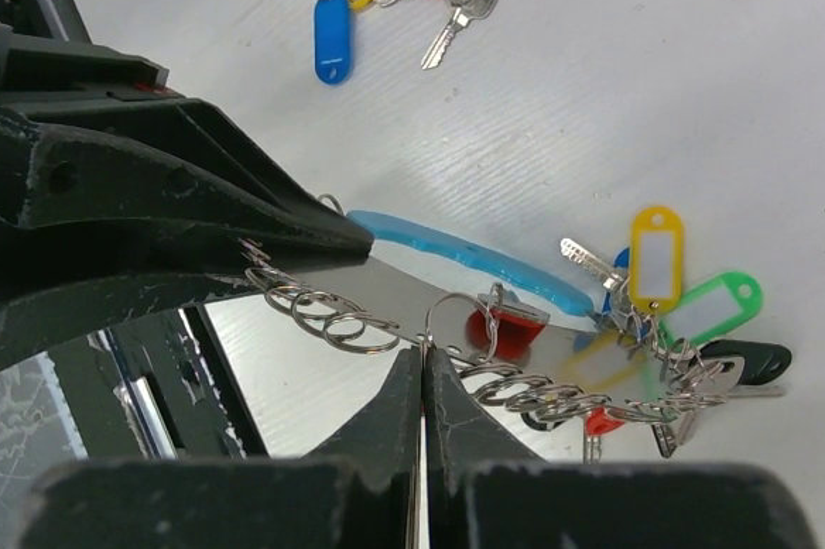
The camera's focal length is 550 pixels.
### If a tag for the gripper must sit beside it facing away from the blue tag near x=334, y=11, should it go on the gripper's left or right side?
right

### Which arrow key, left or right, moves a cursor on this image from the silver key near x=475, y=4 toward the blue tag near x=334, y=11?
left

